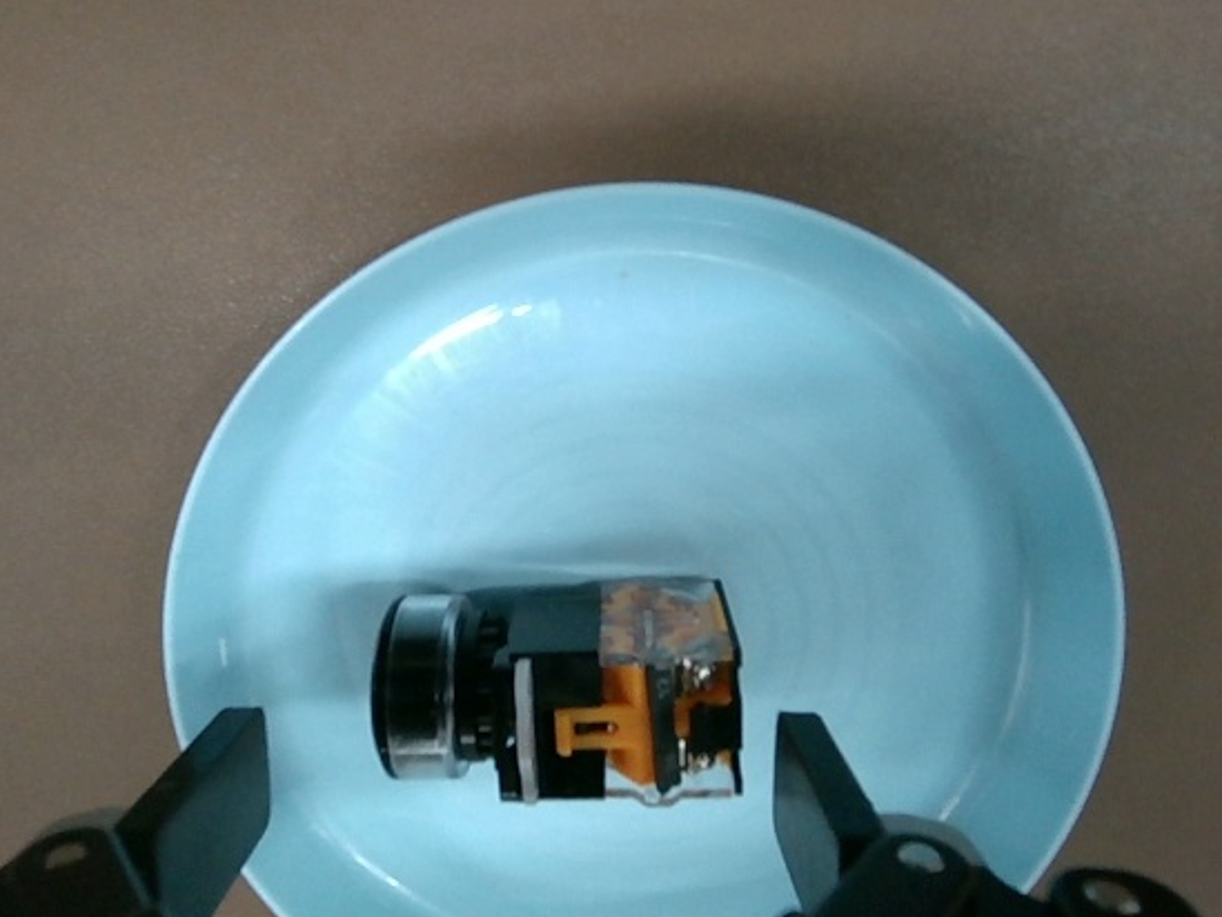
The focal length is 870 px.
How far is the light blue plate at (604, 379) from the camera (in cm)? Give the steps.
Physical size ≈ 18.0 cm
Edge pixels: (170, 570), (1118, 570)
Size in the image = 1118 − 170 = 948 px
Distance = focal length × physical size ÷ size in the image = 870 × 18.0 ÷ 948 = 16.5 cm
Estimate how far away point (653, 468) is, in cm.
17.3
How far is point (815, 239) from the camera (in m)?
0.153
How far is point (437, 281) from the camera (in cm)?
15.9
